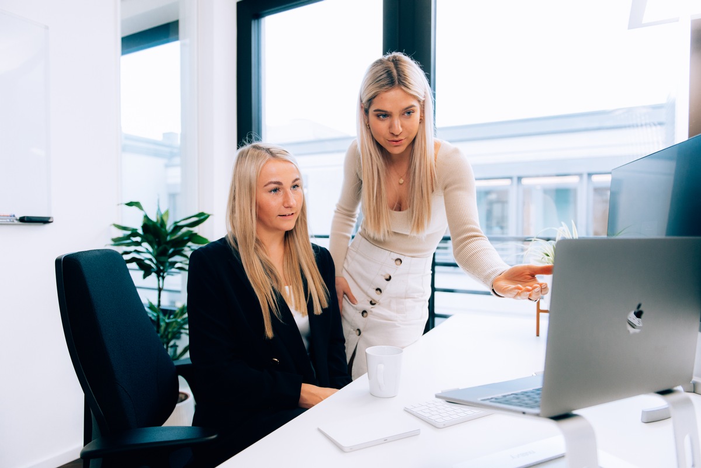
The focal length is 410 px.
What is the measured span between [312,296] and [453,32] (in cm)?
176

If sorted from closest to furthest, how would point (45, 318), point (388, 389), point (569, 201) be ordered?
point (388, 389) < point (45, 318) < point (569, 201)

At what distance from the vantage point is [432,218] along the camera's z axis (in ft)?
4.80

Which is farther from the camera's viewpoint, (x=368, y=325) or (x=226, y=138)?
(x=226, y=138)

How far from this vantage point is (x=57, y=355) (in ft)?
6.74

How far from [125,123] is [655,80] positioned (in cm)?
276

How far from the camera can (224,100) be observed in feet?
9.29

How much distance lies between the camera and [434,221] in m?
1.48

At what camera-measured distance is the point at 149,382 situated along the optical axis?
0.99 metres

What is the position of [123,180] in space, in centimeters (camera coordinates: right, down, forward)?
(-133, -31, 242)

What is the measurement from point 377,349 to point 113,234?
195cm

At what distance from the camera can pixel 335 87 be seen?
2648mm

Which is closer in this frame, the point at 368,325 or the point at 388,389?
the point at 388,389

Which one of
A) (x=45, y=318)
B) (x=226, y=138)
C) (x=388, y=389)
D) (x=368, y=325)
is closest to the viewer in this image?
(x=388, y=389)

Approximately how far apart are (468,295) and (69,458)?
2244mm

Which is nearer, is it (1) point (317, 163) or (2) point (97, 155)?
(2) point (97, 155)

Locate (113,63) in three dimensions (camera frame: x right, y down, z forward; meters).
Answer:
(-1.30, -0.94, 2.27)

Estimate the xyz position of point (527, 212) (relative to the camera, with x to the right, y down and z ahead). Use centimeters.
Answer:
(106, -13, 247)

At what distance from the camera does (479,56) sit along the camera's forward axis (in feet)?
7.30

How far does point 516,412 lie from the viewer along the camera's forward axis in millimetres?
535

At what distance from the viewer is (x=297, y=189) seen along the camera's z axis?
139cm

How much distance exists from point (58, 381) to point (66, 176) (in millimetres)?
1023

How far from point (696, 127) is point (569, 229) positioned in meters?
0.61
